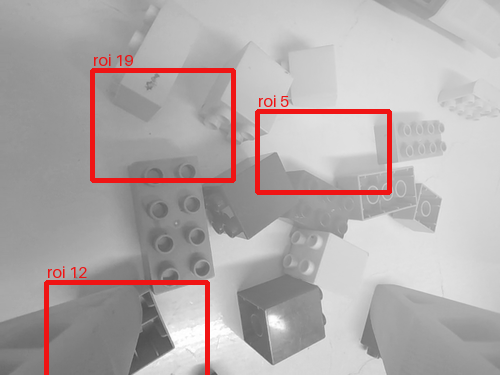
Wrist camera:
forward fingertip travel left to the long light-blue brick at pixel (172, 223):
5.6 cm
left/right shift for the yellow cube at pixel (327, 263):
4.3 cm right
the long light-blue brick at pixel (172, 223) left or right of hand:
Left
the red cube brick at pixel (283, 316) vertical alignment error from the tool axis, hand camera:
6.2 cm down
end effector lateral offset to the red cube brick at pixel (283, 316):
1.6 cm right
